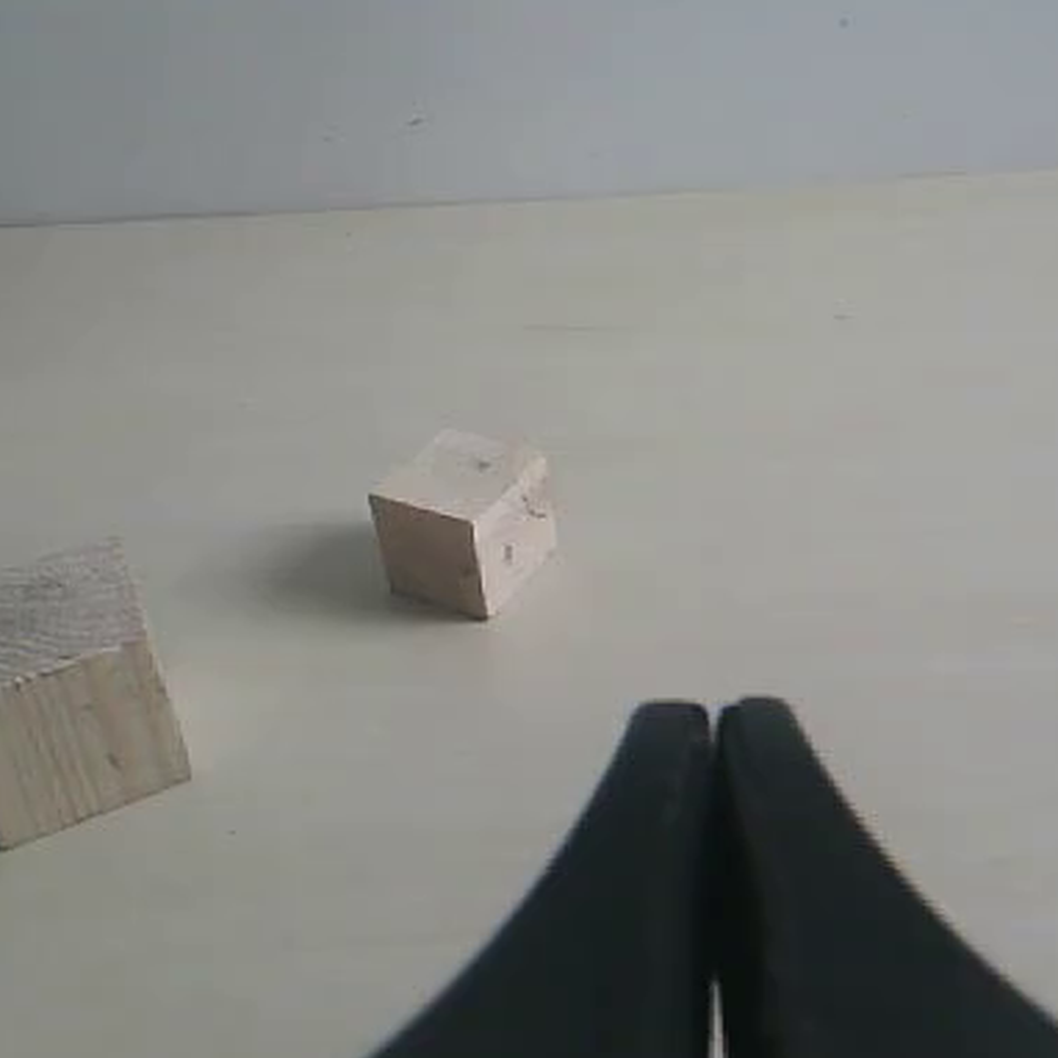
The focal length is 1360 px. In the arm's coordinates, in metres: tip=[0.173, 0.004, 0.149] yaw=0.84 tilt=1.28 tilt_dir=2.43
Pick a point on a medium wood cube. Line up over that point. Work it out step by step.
Medium wood cube: at (54, 688)
Where the gripper would land: below the picture
Error right in the picture ≈ -0.165 m
Error up in the picture ≈ 0.157 m
Picture right, in the arm's axes = (cos(yaw), sin(yaw)) = (cos(0.84), sin(0.84)) = (0.667, 0.745)
Picture up, in the arm's axes = (-sin(yaw), cos(yaw)) = (-0.745, 0.667)
Move = error right × picture right + error up × picture up = -0.165 × (0.667, 0.745) + 0.157 × (-0.745, 0.667) = (-0.227, -0.018) m
Target = tip + move = (0.173, 0.004) + (-0.227, -0.018) = (-0.054, -0.014) m
Distance to move = √((-0.227)² + (-0.018)²) = 0.228 m
Lined up already (within 0.02 m)? 0.228 ≥ 0.02, so no
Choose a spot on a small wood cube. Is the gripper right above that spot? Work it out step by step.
Small wood cube: at (466, 522)
Where the gripper would land: below the picture
Error right in the picture ≈ -0.074 m
Error up in the picture ≈ 0.226 m
Picture right, in the arm's axes = (cos(yaw), sin(yaw)) = (cos(0.84), sin(0.84)) = (0.667, 0.745)
Picture up, in the arm's axes = (-sin(yaw), cos(yaw)) = (-0.745, 0.667)
Move = error right × picture right + error up × picture up = -0.074 × (0.667, 0.745) + 0.226 × (-0.745, 0.667) = (-0.218, 0.096) m
Target = tip + move = (0.173, 0.004) + (-0.218, 0.096) = (-0.045, 0.100) m
Distance to move = √((-0.218)² + 0.096²) = 0.238 m
Lined up (within 0.02 m)? 0.238 ≥ 0.02, so no
